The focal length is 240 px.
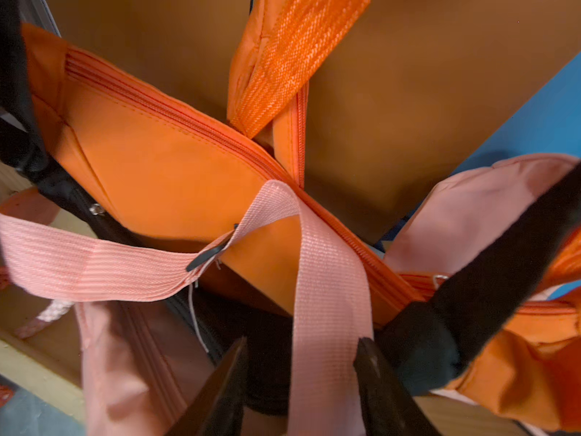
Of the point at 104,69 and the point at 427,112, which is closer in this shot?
the point at 104,69

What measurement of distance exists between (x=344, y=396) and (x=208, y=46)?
1.157ft

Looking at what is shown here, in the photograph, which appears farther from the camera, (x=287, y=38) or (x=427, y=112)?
(x=427, y=112)

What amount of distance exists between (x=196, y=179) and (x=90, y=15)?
355mm

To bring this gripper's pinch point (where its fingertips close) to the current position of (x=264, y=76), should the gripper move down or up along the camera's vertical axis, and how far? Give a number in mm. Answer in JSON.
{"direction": "up", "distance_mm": 122}

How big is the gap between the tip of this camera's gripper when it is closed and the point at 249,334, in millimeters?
121

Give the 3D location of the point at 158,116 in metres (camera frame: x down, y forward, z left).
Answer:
(-0.060, 0.159, 0.083)

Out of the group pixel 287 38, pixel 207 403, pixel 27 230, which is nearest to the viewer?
pixel 207 403

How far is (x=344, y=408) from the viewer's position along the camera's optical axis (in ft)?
0.280

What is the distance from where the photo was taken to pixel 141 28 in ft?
1.060

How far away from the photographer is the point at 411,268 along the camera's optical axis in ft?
0.864

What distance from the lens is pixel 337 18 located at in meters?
0.094

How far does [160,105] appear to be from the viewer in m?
0.157

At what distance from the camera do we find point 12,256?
0.527ft

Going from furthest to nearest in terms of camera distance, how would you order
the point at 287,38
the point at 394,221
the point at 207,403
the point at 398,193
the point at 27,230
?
the point at 394,221
the point at 398,193
the point at 27,230
the point at 287,38
the point at 207,403

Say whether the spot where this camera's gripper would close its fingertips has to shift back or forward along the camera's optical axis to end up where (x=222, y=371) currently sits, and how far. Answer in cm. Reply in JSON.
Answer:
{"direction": "back", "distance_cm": 1.8}

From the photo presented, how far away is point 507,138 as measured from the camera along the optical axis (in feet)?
0.768

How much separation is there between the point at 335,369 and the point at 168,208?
157 millimetres

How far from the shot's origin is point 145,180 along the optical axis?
0.584ft

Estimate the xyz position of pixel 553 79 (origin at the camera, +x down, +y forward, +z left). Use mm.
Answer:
(-109, 192, -222)

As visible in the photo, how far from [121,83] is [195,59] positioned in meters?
0.211

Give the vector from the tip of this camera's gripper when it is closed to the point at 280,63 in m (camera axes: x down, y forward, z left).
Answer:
(-0.122, 0.026, 0.011)

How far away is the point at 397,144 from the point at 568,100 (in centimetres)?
14.4

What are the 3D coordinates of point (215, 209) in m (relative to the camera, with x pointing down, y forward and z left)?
(-0.006, 0.185, 0.055)

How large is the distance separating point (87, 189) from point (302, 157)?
157mm

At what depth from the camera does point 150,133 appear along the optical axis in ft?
0.532

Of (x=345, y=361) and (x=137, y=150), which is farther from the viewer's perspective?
(x=137, y=150)
